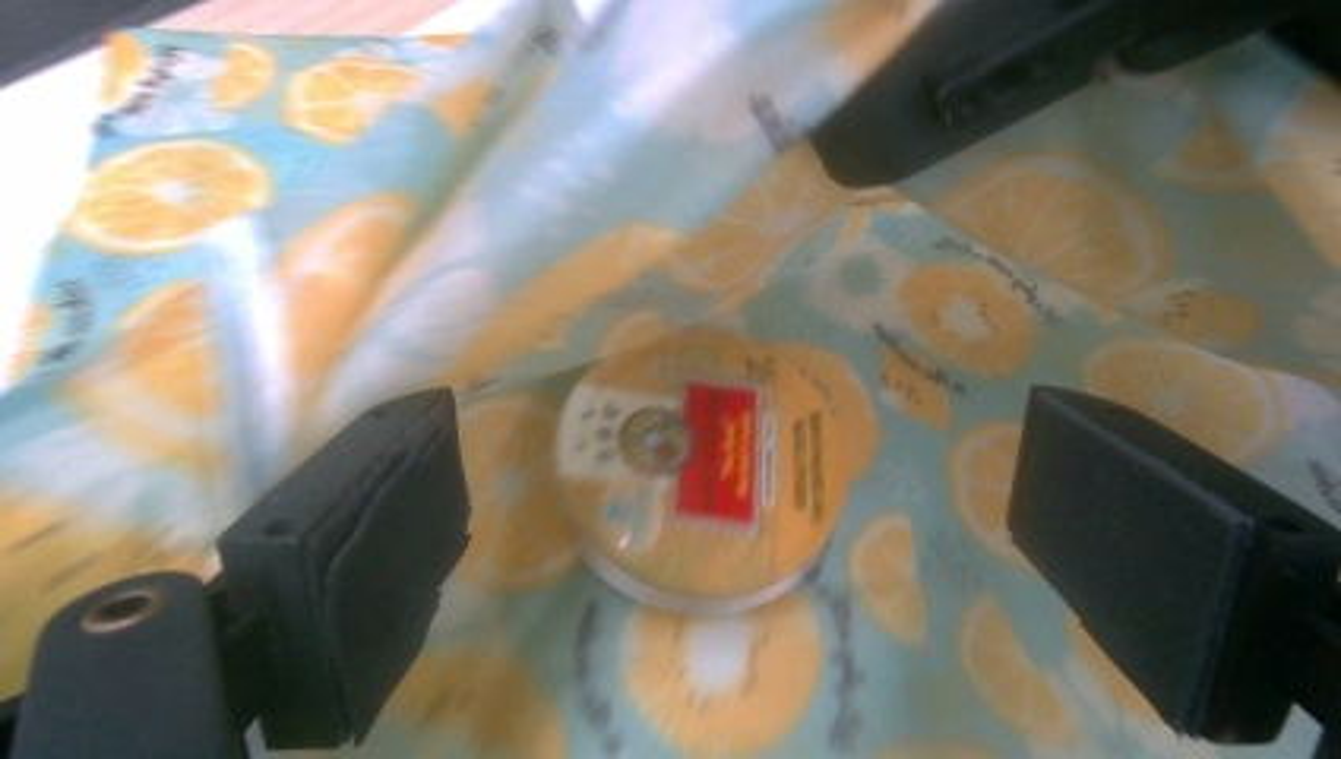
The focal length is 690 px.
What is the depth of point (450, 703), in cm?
14.5
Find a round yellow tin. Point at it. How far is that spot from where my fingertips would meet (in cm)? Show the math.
Where the fingertips would meet: at (729, 425), depth ≈ 11.4 cm
Round yellow tin: at (713, 475), depth ≈ 16.7 cm
Ahead = object depth − fingertip depth = 16.7 − 11.4 = 5.3 cm
Right of the fingertips ≈ 0.1 cm
Down from the fingertips ≈ 1.6 cm
Total distance = √(ahead² + right² + down²) = √(5.3² + 0.1² + 1.6²) = 5.5 cm
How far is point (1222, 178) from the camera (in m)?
0.106
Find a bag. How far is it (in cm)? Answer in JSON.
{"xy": [978, 317], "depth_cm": 22.3}
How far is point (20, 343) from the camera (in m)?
0.175
